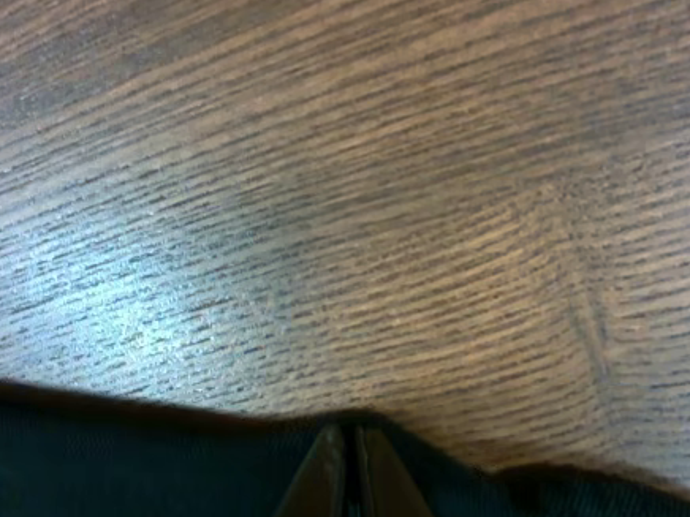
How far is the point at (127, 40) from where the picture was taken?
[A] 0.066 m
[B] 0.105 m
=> [B] 0.105 m
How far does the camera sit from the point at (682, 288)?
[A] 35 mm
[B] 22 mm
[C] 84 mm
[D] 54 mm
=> [C] 84 mm
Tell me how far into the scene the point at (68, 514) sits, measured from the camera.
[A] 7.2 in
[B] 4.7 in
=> [B] 4.7 in
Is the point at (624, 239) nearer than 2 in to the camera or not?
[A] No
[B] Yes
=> [A] No
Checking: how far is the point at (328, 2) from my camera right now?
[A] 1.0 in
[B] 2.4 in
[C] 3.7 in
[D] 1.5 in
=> [C] 3.7 in
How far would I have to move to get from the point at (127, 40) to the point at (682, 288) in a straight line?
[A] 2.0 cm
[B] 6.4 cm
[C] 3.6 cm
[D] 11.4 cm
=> [D] 11.4 cm
